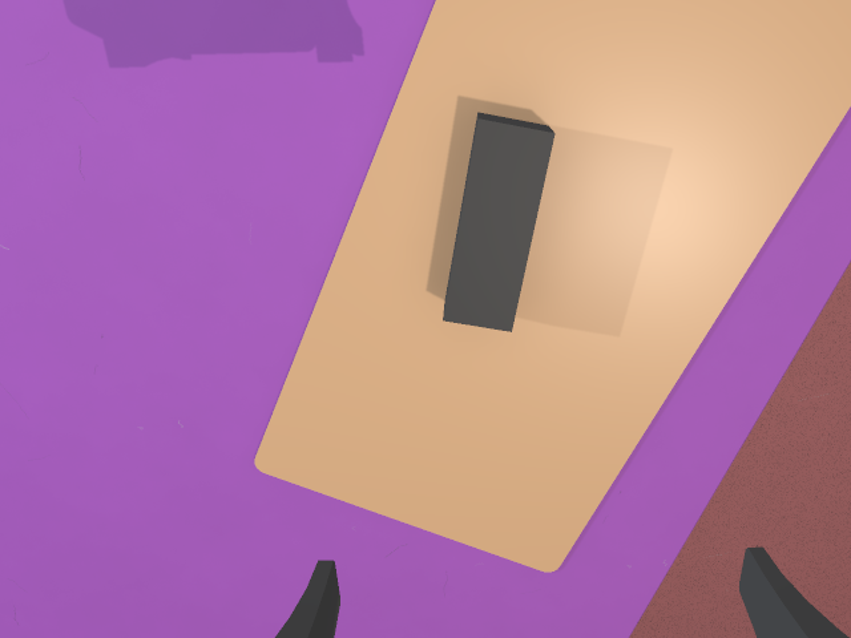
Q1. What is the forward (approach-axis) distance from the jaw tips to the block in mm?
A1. 277

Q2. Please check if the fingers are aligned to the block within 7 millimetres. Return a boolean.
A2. false

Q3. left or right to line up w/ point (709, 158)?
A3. right

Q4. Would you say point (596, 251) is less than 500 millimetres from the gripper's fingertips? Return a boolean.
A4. true

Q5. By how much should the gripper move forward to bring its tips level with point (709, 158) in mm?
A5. 313

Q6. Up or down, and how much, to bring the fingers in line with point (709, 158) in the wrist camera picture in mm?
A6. 9 up

